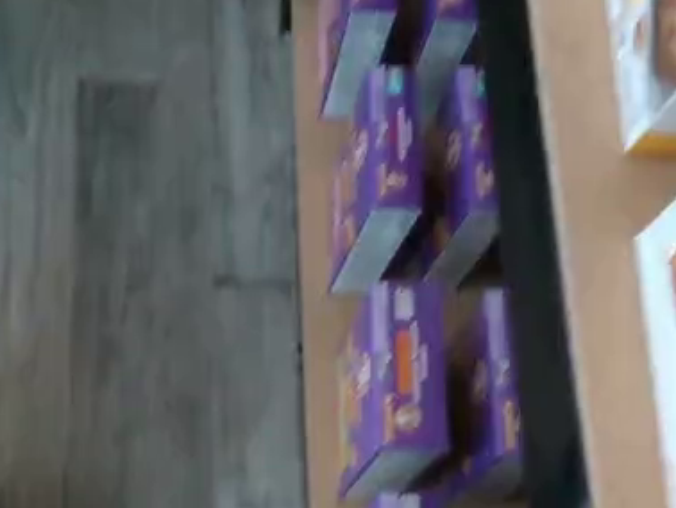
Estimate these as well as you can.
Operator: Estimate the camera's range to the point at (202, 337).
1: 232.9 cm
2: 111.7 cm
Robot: 2
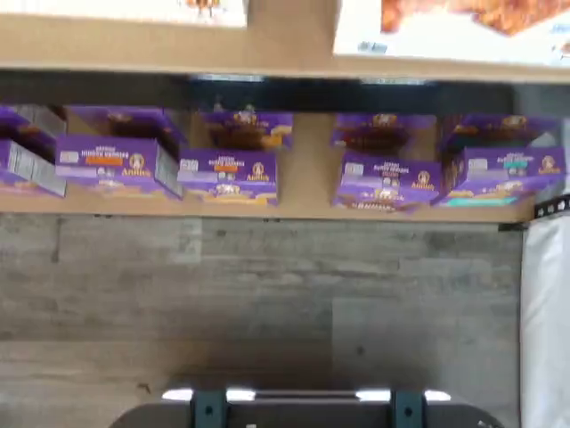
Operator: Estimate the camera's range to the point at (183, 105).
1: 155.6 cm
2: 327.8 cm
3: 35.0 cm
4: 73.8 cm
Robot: 3
